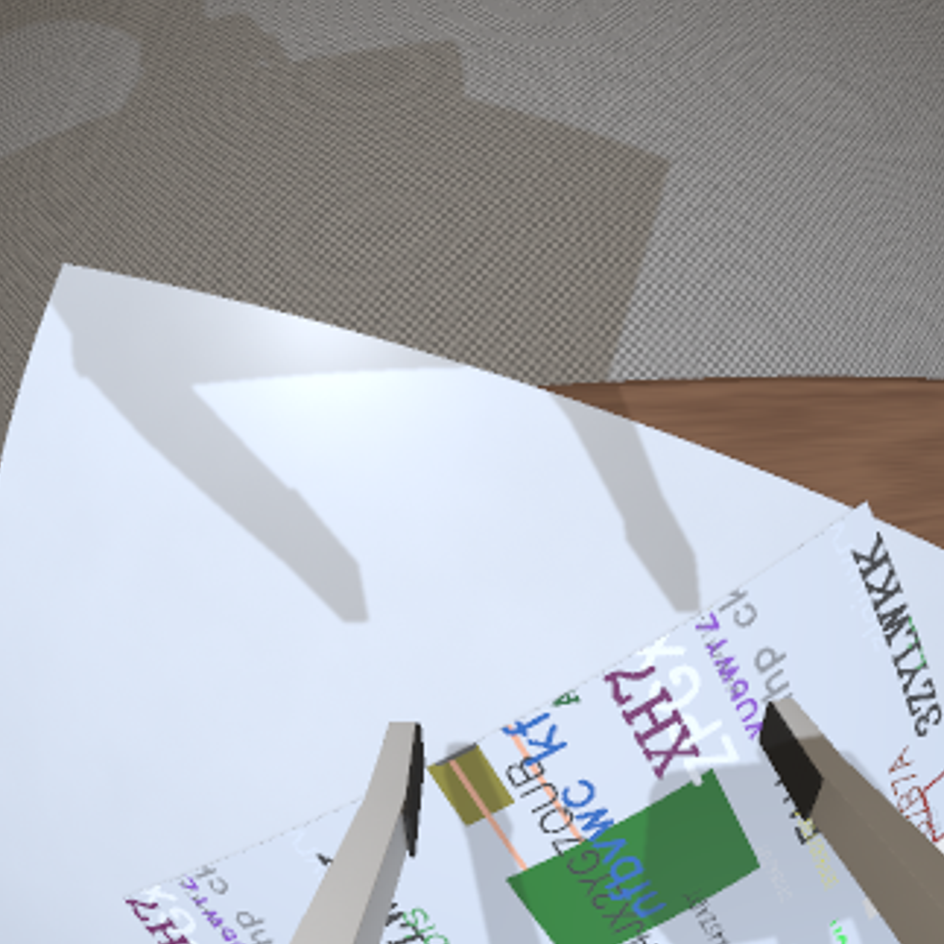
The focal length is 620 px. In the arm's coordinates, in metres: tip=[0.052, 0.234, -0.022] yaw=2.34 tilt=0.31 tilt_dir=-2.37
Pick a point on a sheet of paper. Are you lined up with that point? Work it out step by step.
Sheet of paper: pixel (612, 878)
Going straight down, the gripper lands at: (581, 697)
Offset right in the picture ~ 0.011 m
Offset up in the picture ~ -0.065 m
Picture right, in the arm's axes = (cos(yaw), sin(yaw)) = (cos(2.34), sin(2.34)) = (-0.696, 0.718)
Picture up, in the arm's axes = (-sin(yaw), cos(yaw)) = (-0.718, -0.696)
Move = offset right * picture right + offset up * picture up = 0.011 * (-0.696, 0.718) + (-0.065) * (-0.718, -0.696) = (0.039, 0.053) m
Target = tip + move = (0.052, 0.234) + (0.039, 0.053) = (0.091, 0.287) m
Length of the move = sqrt(0.039**2 + 0.053**2) = 0.066 m
Lined up (within 0.02 m)? 0.066 >= 0.02, so no
